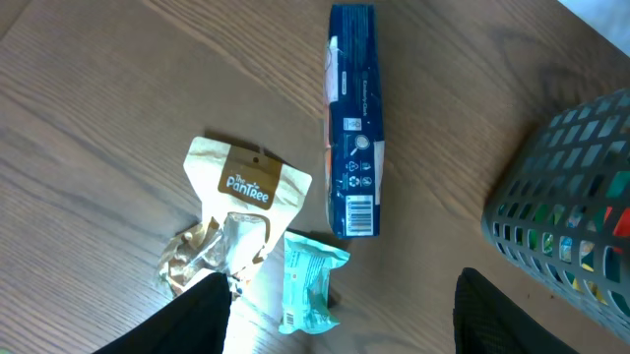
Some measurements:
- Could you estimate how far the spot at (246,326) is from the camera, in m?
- 0.422 m
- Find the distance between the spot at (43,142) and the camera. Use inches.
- 15.4 in
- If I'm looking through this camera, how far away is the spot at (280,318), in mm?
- 426 mm
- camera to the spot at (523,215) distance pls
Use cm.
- 36.4 cm
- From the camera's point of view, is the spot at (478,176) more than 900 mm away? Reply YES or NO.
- NO
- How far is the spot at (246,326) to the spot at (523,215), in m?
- 0.369 m
